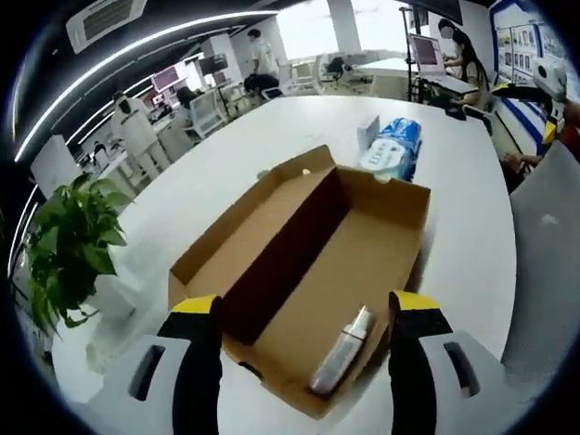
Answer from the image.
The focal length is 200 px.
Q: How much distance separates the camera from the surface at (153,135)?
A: 1.91 metres.
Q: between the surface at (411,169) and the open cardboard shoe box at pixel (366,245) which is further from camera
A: The surface at (411,169).
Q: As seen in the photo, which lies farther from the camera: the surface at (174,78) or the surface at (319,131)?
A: The surface at (174,78).
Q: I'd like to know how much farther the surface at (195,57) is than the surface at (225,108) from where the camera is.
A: 0.58 metres.
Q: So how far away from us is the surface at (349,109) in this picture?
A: 0.67 metres.
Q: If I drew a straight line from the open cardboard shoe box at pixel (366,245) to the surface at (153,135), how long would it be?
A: 2.70 metres.
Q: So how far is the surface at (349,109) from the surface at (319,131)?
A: 0.22 metres.
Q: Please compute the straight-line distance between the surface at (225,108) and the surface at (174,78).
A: 1.42 metres.
